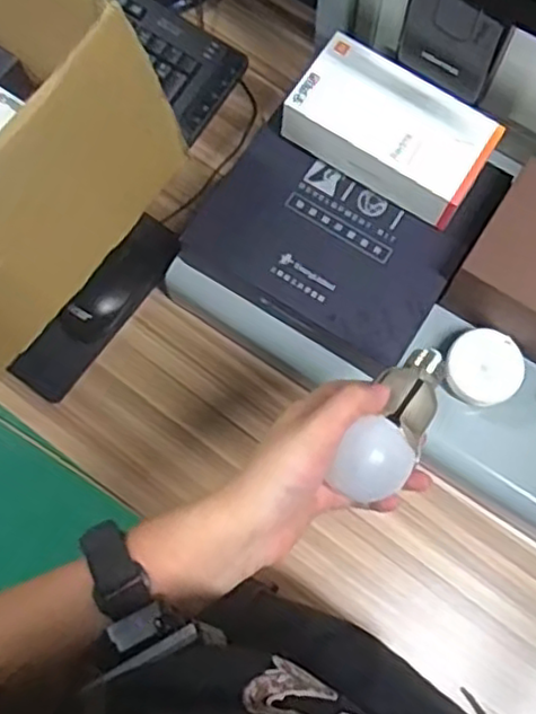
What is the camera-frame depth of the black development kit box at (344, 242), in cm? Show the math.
Opposite edges: (240, 154), (449, 283)
True span parallel to the image plane: about 20.2 cm
Apparent span = sqrt((449 - 240)^2 + (283 - 154)^2) = 246 px
Focal length: about 740 px
Depth = focal length * true span / apparent span = 740 * 20.2 / 246 = 60.8 cm
